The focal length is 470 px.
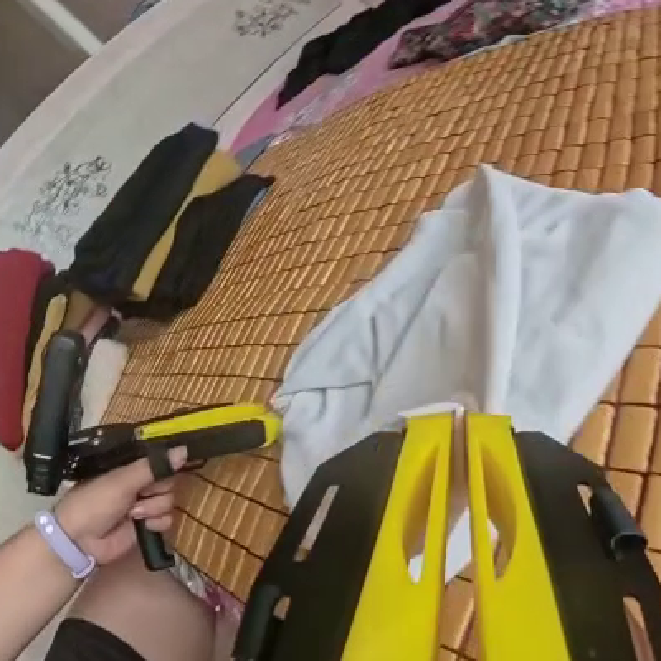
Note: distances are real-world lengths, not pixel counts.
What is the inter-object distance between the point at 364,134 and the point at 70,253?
2.887ft

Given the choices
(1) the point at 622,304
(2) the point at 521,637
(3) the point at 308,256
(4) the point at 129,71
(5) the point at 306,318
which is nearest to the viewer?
(2) the point at 521,637

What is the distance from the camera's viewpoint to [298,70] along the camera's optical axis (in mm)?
1472

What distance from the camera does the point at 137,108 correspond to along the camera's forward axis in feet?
4.334

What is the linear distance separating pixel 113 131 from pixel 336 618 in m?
1.518

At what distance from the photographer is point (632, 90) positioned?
1.330 ft

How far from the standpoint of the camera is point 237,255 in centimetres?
83.3

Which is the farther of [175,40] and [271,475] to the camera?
[175,40]

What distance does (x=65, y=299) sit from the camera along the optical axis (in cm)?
84.7

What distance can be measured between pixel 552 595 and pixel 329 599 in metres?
0.037

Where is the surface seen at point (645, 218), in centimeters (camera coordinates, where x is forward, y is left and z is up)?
(27.2, -21.2, 8.7)

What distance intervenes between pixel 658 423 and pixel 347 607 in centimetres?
22.6

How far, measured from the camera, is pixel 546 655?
5.0 cm

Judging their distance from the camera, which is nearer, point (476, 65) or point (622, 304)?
point (622, 304)

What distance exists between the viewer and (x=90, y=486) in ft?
1.123

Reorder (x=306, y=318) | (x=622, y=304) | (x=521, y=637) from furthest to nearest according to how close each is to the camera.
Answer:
(x=306, y=318)
(x=622, y=304)
(x=521, y=637)

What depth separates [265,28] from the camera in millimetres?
1555

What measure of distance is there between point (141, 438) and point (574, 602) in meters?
0.350

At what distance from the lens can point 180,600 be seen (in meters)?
0.490

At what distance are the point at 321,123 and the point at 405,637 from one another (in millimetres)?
1101

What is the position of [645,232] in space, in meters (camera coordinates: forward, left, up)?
(0.269, -0.209, 0.077)

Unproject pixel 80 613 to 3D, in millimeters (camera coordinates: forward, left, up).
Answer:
(438, 305, -297)

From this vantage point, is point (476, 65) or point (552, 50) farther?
point (476, 65)
